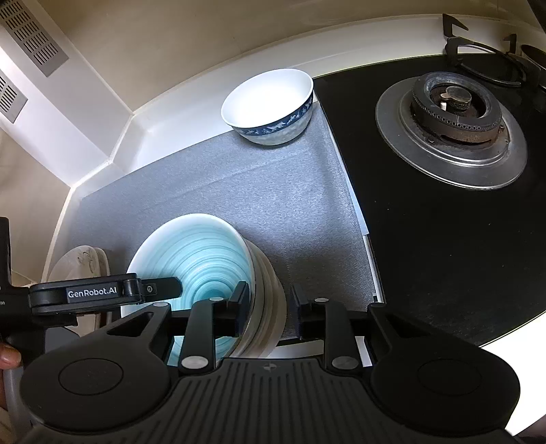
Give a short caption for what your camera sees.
Gripper by stacked bowls beside a stove
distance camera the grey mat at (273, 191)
27.6 cm
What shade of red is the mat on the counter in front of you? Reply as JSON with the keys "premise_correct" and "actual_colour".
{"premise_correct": false, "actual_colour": "grey"}
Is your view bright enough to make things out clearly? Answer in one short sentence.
Yes, the scene is well lit and easy to make out.
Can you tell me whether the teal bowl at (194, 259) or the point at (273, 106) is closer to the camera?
the teal bowl
